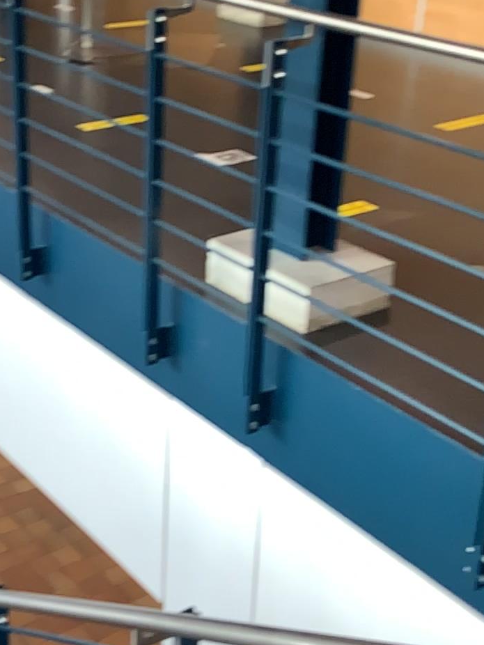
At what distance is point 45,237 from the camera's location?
14.0 ft

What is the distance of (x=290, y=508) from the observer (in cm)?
347

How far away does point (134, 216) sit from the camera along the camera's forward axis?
3.61 meters

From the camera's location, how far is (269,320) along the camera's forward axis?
3.32m

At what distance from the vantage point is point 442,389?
313 centimetres

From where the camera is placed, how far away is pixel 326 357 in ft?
10.7

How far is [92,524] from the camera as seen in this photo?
15.0 ft

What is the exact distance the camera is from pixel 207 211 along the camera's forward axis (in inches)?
129

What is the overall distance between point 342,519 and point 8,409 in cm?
190

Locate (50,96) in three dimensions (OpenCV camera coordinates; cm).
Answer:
(-68, -80, 386)

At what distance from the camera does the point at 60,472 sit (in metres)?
4.64

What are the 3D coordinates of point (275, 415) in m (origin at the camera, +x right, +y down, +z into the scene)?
(0.10, 0.28, 3.37)

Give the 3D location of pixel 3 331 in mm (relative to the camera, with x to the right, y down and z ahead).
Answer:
(-1006, 39, 4595)
